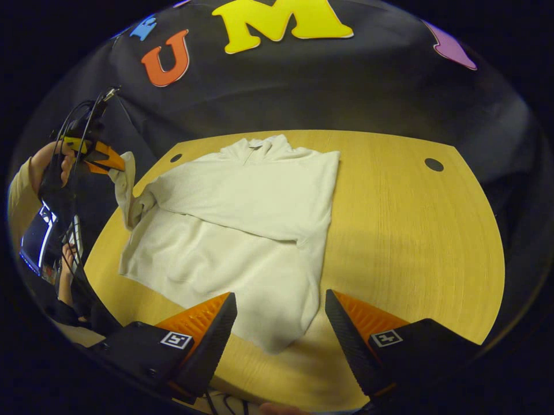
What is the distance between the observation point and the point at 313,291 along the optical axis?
0.224m

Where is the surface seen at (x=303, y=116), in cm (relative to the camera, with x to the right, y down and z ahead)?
(8.2, -32.4, 51.3)

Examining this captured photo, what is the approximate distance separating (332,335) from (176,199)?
46.8 centimetres

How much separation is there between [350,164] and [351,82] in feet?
0.904

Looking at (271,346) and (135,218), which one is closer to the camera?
(271,346)

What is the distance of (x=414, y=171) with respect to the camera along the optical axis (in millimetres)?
338

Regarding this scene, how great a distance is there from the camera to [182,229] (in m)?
0.336

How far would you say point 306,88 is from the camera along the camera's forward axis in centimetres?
42.3

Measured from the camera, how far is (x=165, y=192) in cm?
45.8

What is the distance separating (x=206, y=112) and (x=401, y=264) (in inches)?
30.73

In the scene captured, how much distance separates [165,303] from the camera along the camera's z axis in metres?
0.255

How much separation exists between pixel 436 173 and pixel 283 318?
1.552ft

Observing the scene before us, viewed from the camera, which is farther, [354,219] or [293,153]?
[293,153]

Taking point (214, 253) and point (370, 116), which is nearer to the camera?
point (214, 253)

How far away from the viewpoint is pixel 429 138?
396 mm

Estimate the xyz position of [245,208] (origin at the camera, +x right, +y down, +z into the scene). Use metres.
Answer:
(-0.058, 0.003, 0.340)

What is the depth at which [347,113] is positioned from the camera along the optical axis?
1.484ft

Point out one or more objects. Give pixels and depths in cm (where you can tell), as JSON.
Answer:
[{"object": "sleeve", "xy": [126, 189]}, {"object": "cream sweater", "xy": [235, 230], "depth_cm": 31.2}, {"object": "wooden table", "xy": [419, 230], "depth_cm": 24.8}]
